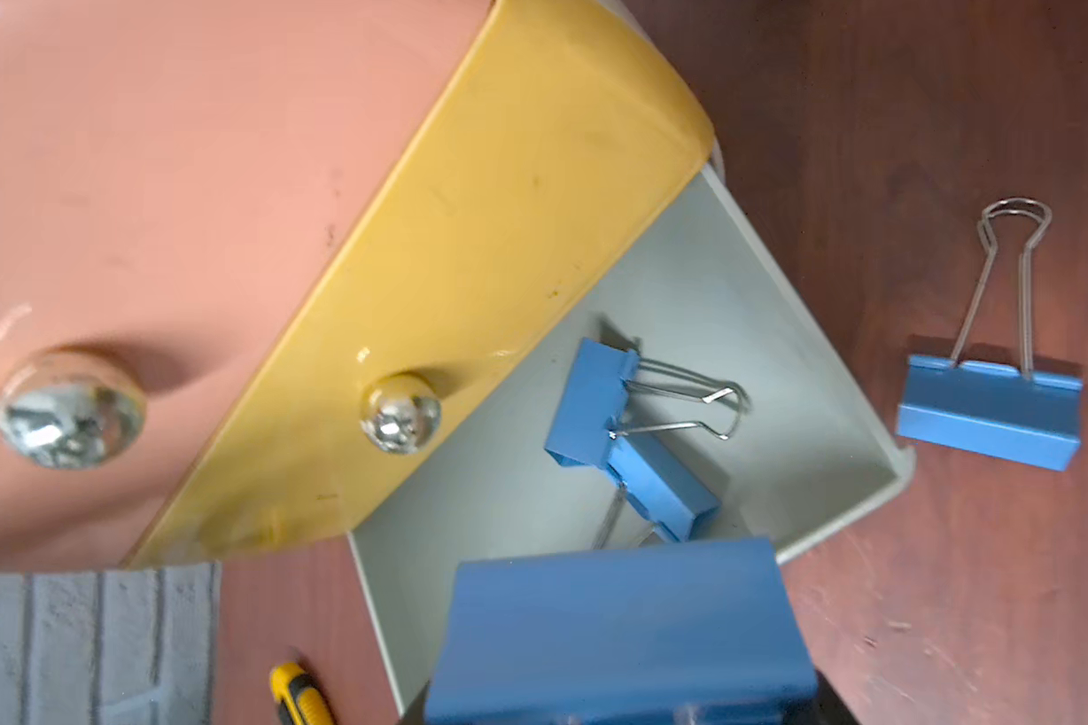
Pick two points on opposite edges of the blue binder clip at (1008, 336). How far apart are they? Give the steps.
Real size ≈ 8.3 cm
Edges: (983, 453), (1037, 202)
Size in the image = √((1037 − 983)² + (453 − 202)²) = 257 px
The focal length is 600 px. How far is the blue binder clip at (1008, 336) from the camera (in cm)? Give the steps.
Depth = focal length × real size / size in the image = 600 × 8.3 / 257 = 19.4 cm
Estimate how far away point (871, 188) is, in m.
0.235
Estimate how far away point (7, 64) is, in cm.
7.7
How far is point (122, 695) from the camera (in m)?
0.544
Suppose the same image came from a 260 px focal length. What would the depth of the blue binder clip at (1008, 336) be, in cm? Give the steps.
Depth = focal length × real size / size in the image = 260 × 8.3 / 257 = 8.4 cm
